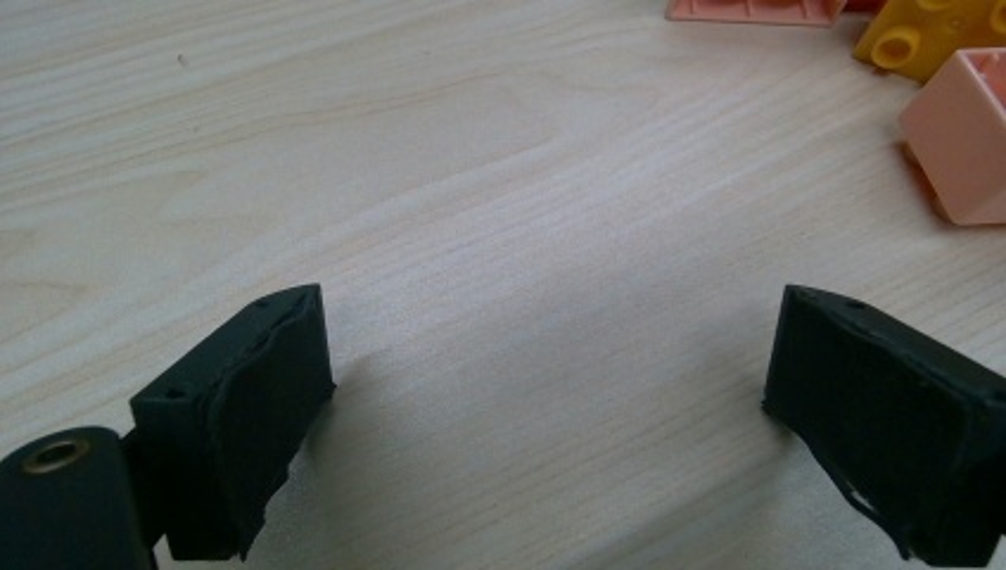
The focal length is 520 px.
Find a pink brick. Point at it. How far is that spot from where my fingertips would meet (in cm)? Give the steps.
Where the fingertips would meet: pixel (546, 319), depth ≈ 11.4 cm
Pink brick: pixel (966, 143), depth ≈ 10.7 cm
Forward = object depth − fingertip depth = 10.7 − 11.4 = -0.7 cm
Right of the fingertips ≈ 8.7 cm
Down from the fingertips ≈ -3.7 cm
Distance = √(forward² + right² + down²) = √((-0.7)² + 8.7² + (-3.7)²) = 9.5 cm
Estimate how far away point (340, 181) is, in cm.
12.7
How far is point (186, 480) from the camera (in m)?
0.061
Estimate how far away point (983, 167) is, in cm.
10.4
